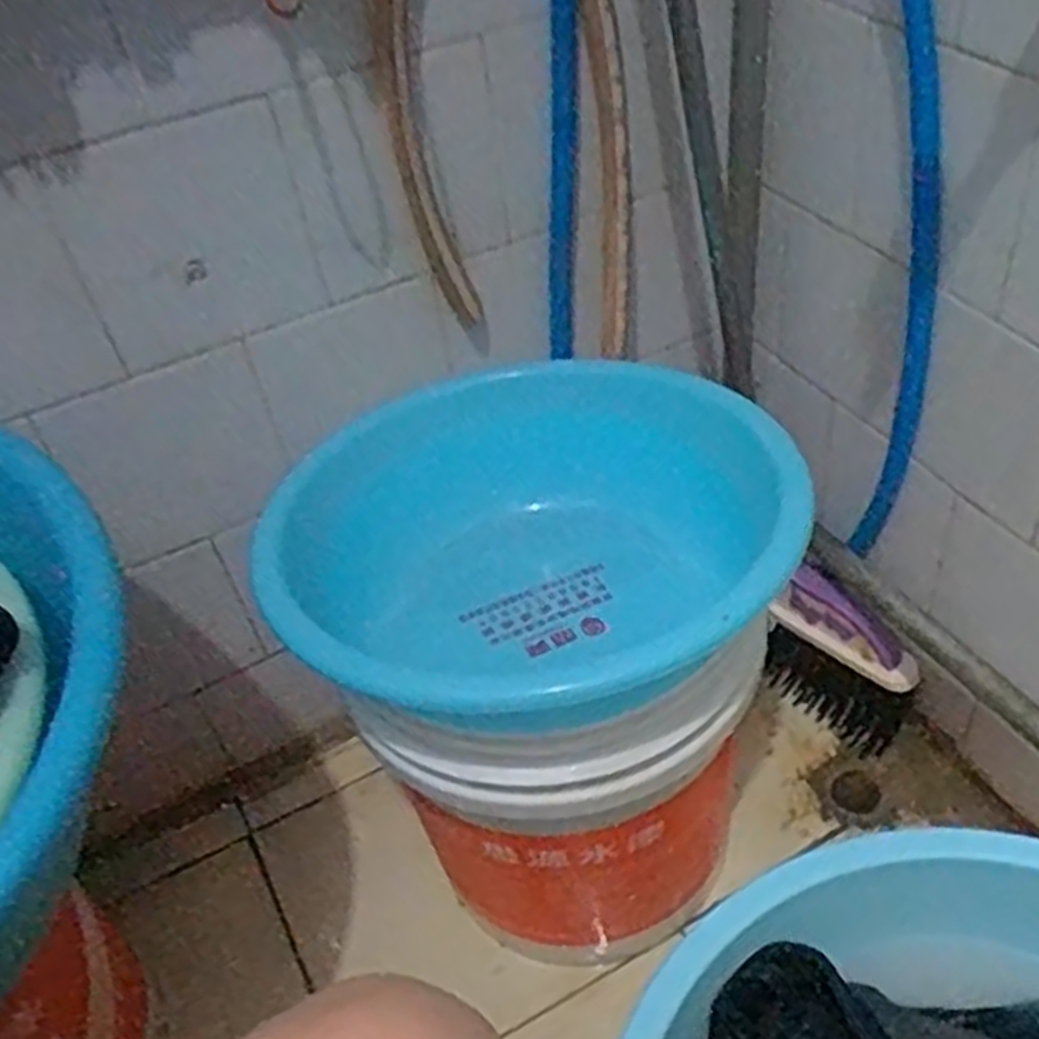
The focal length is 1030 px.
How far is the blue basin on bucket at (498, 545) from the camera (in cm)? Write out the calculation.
Edge pixels: (255, 603), (813, 490)
Physical span ≈ 38.7 cm
Apparent span = √((813 - 255)² + (603 - 490)²) = 569 px
Distance = focal length · physical span / apparent span = 1030 · 38.7 / 569 = 70.1 cm
